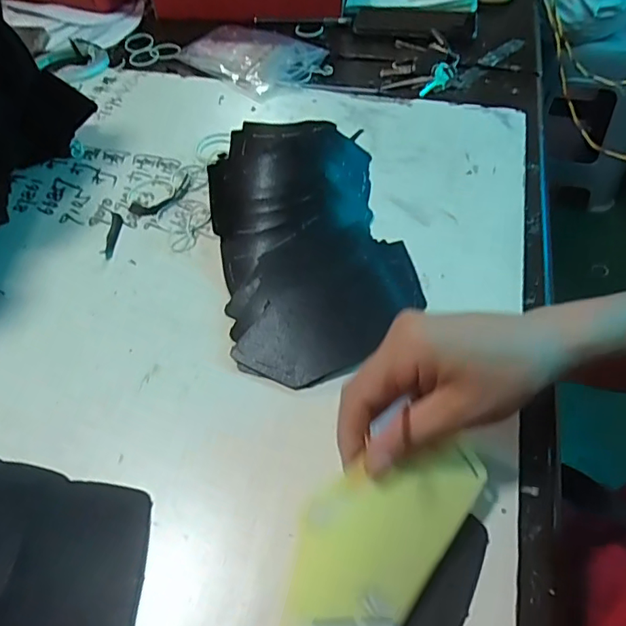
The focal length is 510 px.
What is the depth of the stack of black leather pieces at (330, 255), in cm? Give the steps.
Endpoints: (309, 120), (309, 387)
Real size: about 22.3 cm
Apparent size = 387 - 120 = 267 px
Depth = focal length * real size / apparent size = 510 * 22.3 / 267 = 42.6 cm
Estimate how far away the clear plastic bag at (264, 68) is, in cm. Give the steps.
Endpoints: (178, 56), (331, 72)
Real size: about 19.9 cm
Apparent size = sqrt((331 - 178)^2 + (72 - 56)^2) = 154 px
Depth = focal length * real size / apparent size = 510 * 19.9 / 154 = 65.9 cm
